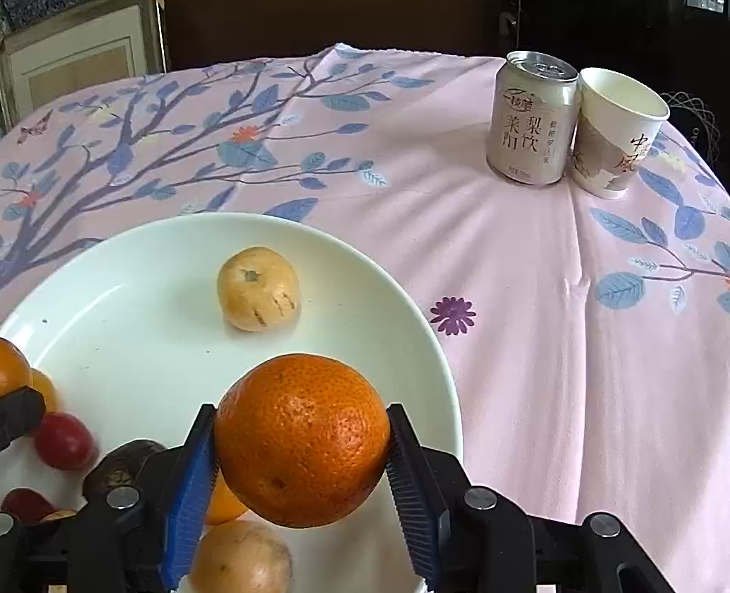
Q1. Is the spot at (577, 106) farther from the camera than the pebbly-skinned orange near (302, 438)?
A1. Yes.

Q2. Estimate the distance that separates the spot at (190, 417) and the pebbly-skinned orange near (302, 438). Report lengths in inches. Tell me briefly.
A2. 5.0in or so.

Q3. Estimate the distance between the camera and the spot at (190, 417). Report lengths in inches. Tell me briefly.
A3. Roughly 7.7in.

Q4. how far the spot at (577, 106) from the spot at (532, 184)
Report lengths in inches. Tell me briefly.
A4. About 2.9in, straight-line.

